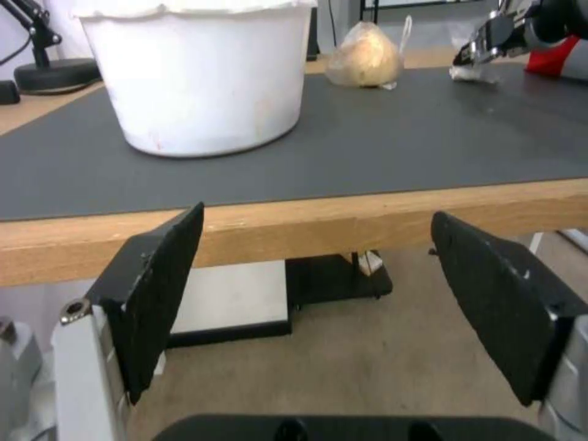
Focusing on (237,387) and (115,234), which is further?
(237,387)

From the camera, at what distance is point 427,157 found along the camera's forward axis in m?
0.26

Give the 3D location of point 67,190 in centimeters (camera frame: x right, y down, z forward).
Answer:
(-18.6, -1.9, 24.2)

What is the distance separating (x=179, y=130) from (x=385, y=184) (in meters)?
0.17

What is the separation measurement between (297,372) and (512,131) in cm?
94.9

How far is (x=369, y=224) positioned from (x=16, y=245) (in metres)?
0.24

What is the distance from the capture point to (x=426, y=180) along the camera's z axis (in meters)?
0.23

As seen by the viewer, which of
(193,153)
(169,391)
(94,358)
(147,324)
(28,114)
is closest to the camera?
(94,358)

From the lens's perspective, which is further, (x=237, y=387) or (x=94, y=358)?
(x=237, y=387)

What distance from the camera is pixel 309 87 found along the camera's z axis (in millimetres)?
472

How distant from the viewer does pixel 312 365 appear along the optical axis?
1109 millimetres

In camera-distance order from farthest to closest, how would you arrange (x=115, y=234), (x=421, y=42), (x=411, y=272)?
(x=421, y=42)
(x=411, y=272)
(x=115, y=234)

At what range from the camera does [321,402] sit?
1014 mm

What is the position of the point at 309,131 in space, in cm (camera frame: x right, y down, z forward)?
(1.7, -7.3, 32.1)

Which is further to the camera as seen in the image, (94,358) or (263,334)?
(263,334)

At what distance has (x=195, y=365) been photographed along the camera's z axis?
3.673ft

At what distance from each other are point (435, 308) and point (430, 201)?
1.22 meters

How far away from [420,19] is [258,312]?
2.87m

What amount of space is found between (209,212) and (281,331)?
1033 millimetres

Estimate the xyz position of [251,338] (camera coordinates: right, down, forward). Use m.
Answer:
(-0.169, 0.351, 1.197)

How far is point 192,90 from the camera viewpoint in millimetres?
239

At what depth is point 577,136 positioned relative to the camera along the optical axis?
284 mm

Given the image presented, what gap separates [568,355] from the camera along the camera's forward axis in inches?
2.87
